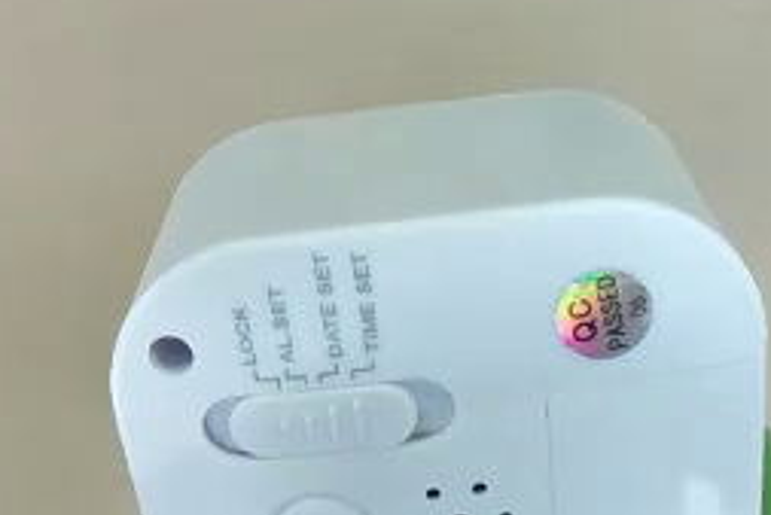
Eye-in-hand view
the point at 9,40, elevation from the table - 0 centimetres.
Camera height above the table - 40 centimetres.
